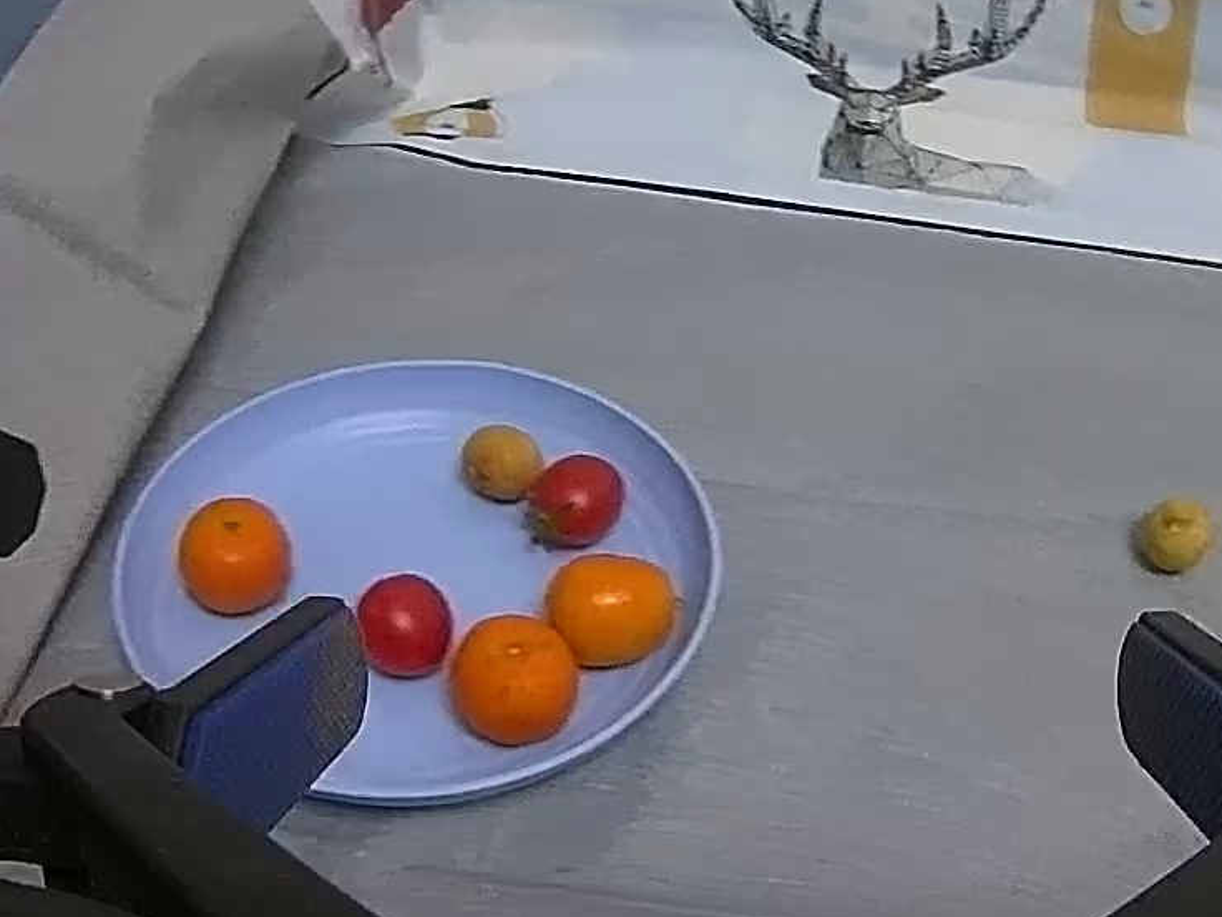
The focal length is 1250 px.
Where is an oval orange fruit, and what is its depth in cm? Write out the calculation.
Position in the image: (611, 608)
Edges: (565, 638), (662, 569)
Span in pixels = √((662 − 565)² + (638 − 569)²) = 119 px
True span ≈ 3.5 cm
Depth = focal length × true span / span in pixels = 1250 × 3.5 / 119 = 36.8 cm
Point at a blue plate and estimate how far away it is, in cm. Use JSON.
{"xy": [354, 452], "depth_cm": 42.9}
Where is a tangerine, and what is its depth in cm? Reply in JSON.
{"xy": [234, 557], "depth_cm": 35.4}
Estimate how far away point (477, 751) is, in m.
0.33
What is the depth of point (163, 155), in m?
0.45
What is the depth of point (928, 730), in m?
0.35
